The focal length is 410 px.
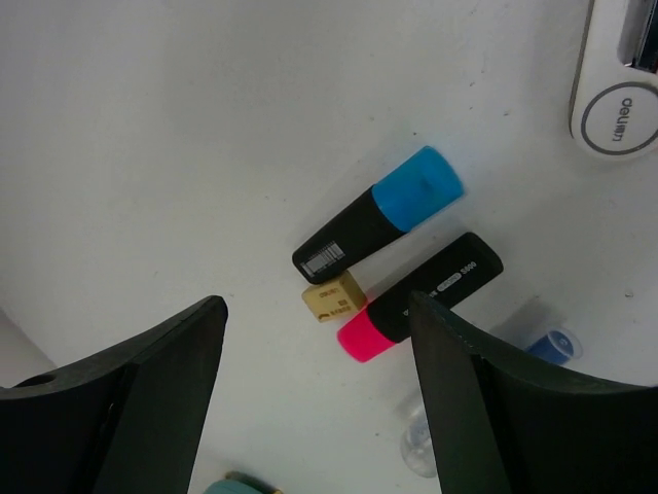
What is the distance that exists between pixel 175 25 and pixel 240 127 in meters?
0.06

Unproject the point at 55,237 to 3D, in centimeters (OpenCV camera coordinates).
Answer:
(-27.1, -1.2, 39.5)

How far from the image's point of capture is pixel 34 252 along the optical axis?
43.7 centimetres

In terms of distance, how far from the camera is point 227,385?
36.7 cm

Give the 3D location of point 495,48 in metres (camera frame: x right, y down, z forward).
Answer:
(0.060, -0.073, 0.147)

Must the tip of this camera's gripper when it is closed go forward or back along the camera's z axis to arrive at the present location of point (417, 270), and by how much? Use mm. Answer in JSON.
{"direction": "forward", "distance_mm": 52}

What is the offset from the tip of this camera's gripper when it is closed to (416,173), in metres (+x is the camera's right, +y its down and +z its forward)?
(0.041, -0.051, 0.021)

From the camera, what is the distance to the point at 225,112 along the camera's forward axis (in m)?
0.22

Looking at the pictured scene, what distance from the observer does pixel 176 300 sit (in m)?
0.34

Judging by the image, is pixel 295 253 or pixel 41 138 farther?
pixel 41 138

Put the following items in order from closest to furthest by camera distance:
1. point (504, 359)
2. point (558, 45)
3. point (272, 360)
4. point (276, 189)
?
point (504, 359) → point (558, 45) → point (276, 189) → point (272, 360)

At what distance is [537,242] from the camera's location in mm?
173

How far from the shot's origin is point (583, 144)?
0.411 ft

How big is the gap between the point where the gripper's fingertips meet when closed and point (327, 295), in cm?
8.5

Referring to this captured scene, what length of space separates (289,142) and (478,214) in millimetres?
100

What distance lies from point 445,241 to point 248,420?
0.929 feet

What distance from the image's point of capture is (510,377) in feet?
0.23

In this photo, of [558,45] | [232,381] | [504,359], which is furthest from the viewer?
[232,381]

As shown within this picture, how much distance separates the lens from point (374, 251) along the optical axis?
0.671 ft

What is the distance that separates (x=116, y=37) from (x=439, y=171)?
0.666 ft

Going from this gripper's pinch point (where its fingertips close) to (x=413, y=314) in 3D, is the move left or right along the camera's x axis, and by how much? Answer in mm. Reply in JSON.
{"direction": "right", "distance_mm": 34}

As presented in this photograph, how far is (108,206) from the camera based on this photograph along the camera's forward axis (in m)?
0.32

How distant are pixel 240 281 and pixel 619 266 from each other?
0.22 m

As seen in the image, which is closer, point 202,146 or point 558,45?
point 558,45

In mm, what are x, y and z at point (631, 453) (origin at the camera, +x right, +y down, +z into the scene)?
(32, 21, 42)

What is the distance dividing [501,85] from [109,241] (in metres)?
0.33

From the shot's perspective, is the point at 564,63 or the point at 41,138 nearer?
the point at 564,63
